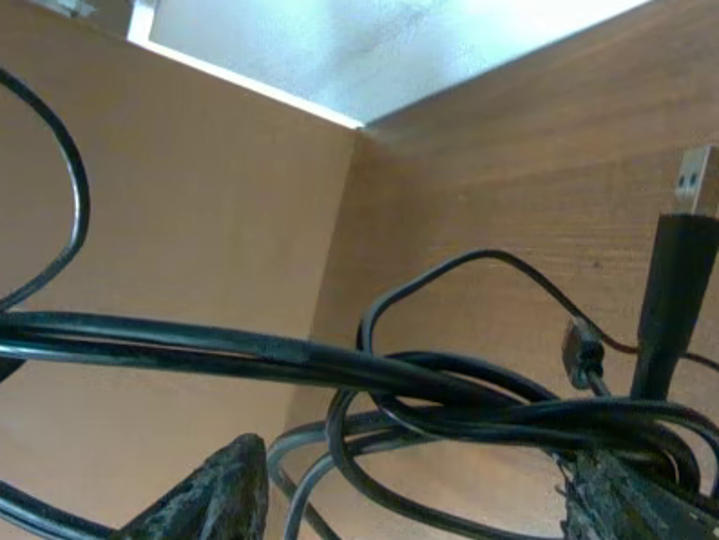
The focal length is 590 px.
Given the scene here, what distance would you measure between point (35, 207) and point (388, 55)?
527mm

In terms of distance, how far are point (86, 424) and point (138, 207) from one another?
31.8 centimetres

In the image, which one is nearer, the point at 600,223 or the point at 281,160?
the point at 600,223

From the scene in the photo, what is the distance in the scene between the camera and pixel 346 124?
1.035 meters

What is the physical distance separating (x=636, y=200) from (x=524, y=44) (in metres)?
0.264

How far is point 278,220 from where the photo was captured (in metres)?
0.987

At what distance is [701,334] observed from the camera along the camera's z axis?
374mm

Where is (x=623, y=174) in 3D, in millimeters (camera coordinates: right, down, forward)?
(221, -79, 468)

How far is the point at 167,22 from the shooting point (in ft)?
2.662

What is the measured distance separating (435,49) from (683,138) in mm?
348

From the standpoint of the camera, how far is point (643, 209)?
1.451 ft

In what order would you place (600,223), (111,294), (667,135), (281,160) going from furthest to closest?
(281,160)
(111,294)
(600,223)
(667,135)

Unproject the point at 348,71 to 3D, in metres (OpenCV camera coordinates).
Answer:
(-0.014, -0.277, 0.820)

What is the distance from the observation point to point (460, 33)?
0.639m

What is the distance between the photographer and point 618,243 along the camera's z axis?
1.499 ft

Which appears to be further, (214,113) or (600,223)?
(214,113)

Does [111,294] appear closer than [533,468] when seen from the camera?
No

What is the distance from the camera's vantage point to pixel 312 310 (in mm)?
1009

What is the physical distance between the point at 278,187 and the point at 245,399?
1.134 ft

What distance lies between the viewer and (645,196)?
443 millimetres

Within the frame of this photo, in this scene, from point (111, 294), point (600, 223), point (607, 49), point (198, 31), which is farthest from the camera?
point (111, 294)

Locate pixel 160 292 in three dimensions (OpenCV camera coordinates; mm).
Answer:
(-295, 33, 919)

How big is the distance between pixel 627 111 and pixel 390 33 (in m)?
0.313
